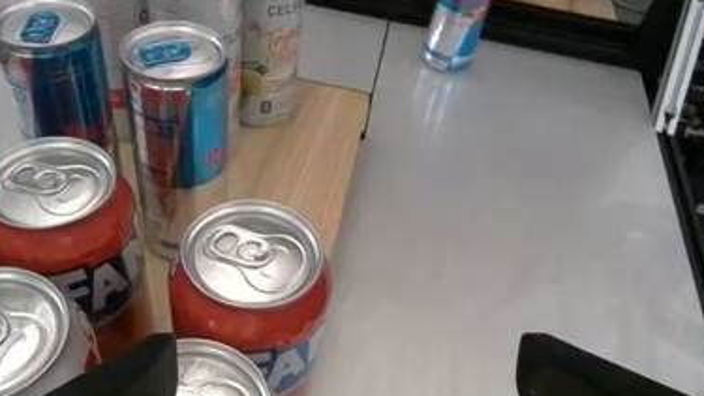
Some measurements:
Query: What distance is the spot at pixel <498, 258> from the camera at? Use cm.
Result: ~47.8 centimetres.
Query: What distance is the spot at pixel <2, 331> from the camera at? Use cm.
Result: ~18.6 centimetres.
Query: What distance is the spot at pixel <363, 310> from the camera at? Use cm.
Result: ~41.9 centimetres.
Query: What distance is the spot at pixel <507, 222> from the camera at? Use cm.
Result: ~50.9 centimetres.
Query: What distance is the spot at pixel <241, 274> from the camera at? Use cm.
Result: ~21.8 centimetres.
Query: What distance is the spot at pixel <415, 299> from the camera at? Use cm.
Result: ~43.4 centimetres.
